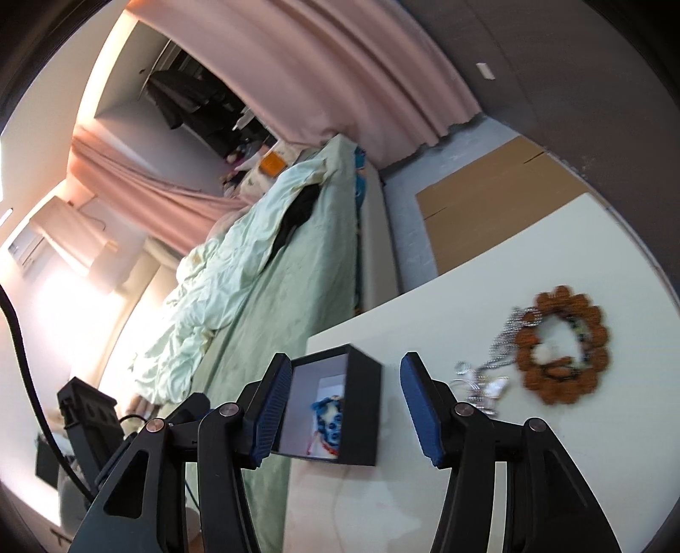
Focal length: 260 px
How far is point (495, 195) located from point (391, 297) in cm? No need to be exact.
60 cm
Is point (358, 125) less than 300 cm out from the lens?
yes
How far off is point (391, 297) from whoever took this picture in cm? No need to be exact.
75 cm
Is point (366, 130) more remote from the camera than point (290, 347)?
yes
